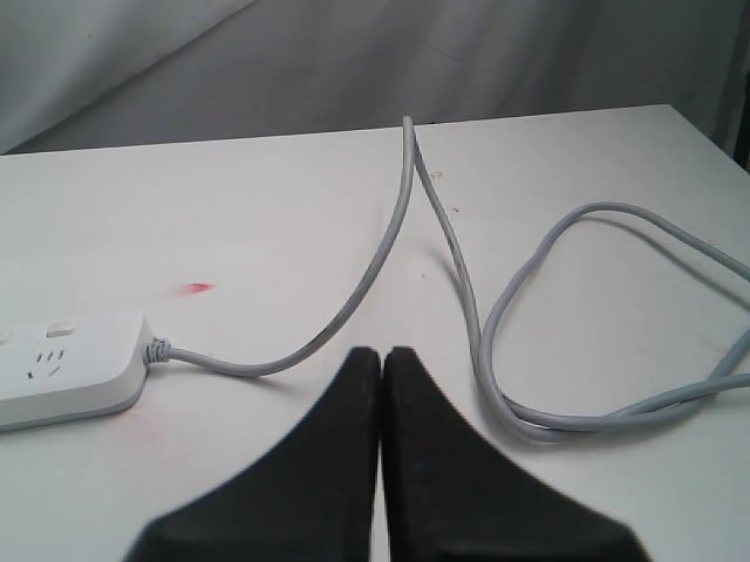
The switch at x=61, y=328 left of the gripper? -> yes
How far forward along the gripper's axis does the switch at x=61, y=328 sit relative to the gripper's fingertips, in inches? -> 9.1
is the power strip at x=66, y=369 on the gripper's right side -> no
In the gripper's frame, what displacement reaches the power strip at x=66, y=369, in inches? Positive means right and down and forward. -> [-7.0, 4.2, 7.7]
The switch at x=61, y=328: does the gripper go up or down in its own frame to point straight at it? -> down
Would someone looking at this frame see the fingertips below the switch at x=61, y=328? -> yes
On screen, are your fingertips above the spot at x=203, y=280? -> no
